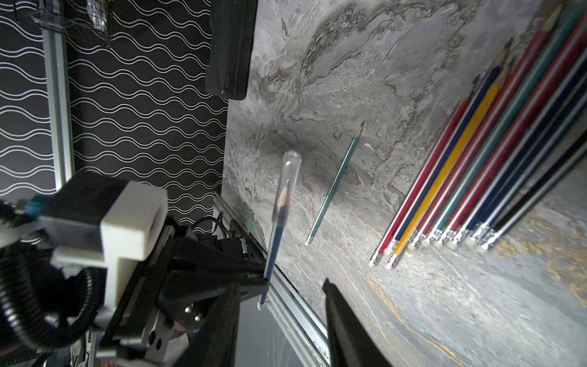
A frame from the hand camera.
(1) How far laterally do the gripper fingers have to travel to be aligned with the teal pencil?
A. 6 centimeters right
B. 6 centimeters left
Solution: A
(2) Along the approach axis only, how far from the fingertips to the teal pencil?
A. 38 centimeters
B. 18 centimeters
Solution: B
